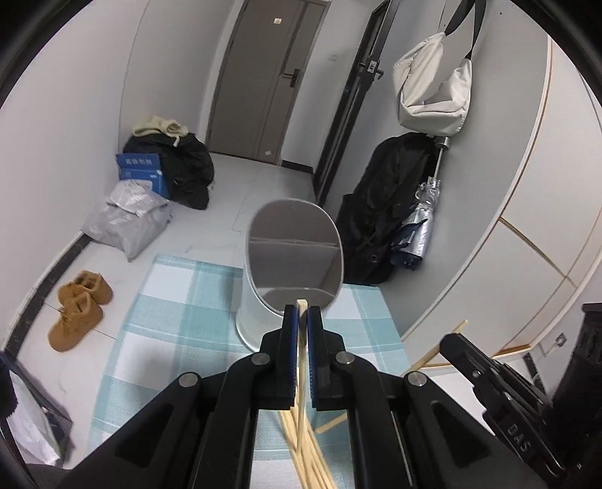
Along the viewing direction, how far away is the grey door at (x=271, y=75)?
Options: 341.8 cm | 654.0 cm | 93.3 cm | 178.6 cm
178.6 cm
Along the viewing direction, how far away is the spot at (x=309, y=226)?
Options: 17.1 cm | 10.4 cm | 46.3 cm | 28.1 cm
28.1 cm
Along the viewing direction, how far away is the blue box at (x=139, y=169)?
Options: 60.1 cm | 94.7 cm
94.7 cm
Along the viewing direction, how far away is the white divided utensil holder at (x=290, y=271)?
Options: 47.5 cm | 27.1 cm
27.1 cm
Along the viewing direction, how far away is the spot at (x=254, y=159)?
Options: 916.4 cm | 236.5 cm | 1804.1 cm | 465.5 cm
236.5 cm
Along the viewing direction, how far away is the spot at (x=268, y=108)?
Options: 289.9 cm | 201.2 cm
201.2 cm
